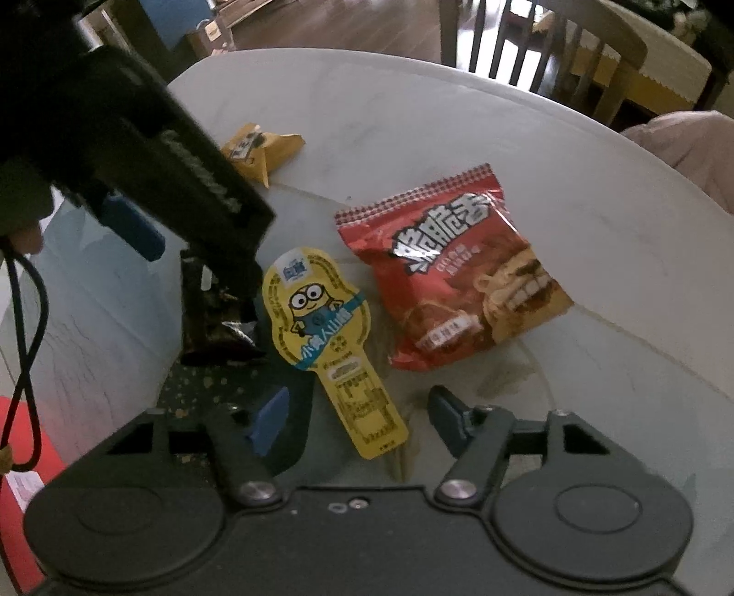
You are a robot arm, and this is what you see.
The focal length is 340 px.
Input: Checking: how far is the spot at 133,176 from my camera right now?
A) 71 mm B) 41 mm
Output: A
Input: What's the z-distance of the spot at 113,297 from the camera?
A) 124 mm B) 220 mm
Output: B
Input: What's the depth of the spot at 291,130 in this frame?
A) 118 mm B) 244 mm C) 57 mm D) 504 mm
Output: B
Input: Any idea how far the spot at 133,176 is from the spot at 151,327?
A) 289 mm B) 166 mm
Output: B
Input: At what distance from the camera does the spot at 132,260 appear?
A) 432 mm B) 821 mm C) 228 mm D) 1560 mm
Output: C
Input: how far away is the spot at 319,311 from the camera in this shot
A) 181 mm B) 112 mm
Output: A
